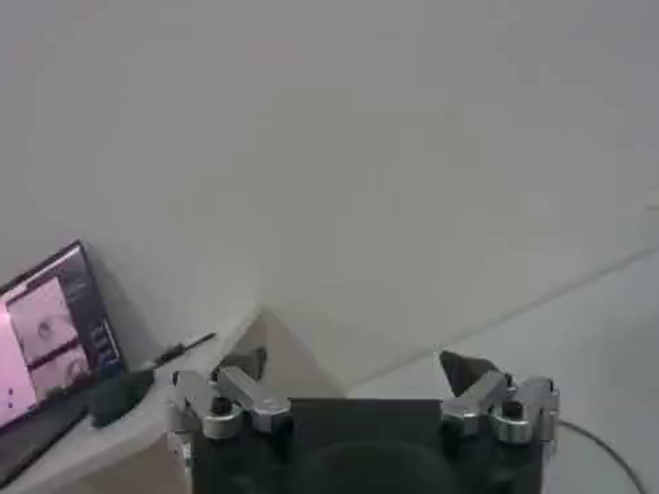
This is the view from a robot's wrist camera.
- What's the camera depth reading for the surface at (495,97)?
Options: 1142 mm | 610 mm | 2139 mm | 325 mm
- 610 mm
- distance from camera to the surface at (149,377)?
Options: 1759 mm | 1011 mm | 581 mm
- 581 mm
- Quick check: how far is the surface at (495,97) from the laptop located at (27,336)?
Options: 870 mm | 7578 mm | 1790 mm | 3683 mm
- 870 mm
